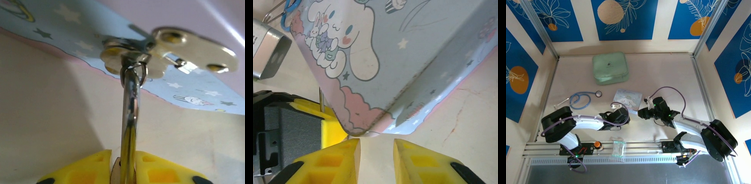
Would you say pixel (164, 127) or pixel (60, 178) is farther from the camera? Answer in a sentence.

Pixel (164, 127) sits farther back.

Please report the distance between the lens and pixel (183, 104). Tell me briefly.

Estimated at 120 mm.

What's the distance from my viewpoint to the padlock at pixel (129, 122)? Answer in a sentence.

It's about 62 mm away.

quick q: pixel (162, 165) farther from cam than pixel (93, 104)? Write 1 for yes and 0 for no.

0

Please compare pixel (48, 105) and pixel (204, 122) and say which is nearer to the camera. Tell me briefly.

Going with pixel (48, 105).

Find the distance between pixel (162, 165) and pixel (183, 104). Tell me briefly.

Somewhere around 59 mm.

